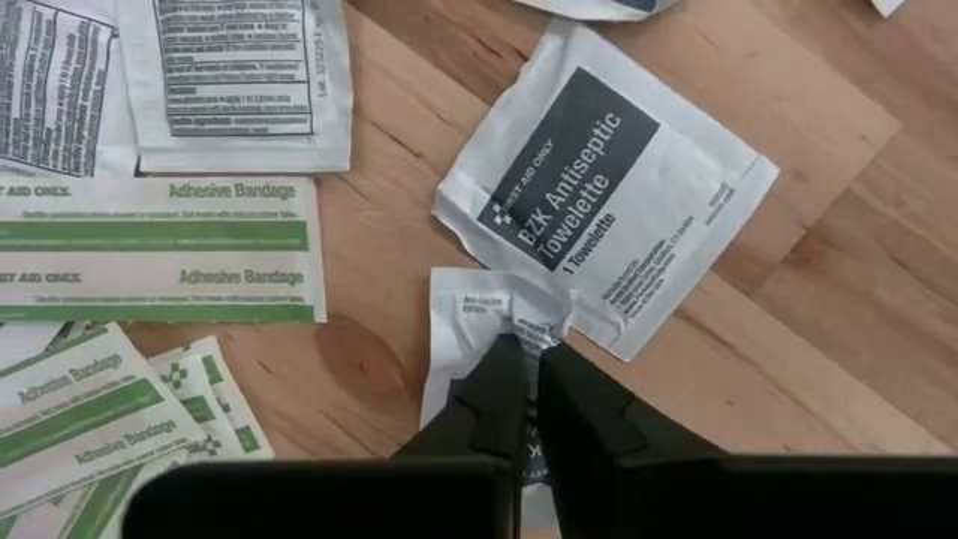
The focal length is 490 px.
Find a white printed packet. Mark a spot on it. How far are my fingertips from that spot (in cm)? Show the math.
Where the fingertips would meet: pixel (534, 354), depth ≈ 10.9 cm
White printed packet: pixel (157, 249), depth ≈ 8.7 cm
Forward = object depth − fingertip depth = 8.7 − 10.9 = -2.2 cm
Right of the fingertips ≈ -7.0 cm
Down from the fingertips ≈ -2.3 cm
Distance = √(forward² + right² + down²) = √((-2.2)² + (-7.0)² + (-2.3)²) = 7.7 cm
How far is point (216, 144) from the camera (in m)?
0.082
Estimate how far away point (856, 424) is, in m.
0.089
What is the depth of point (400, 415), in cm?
9.3
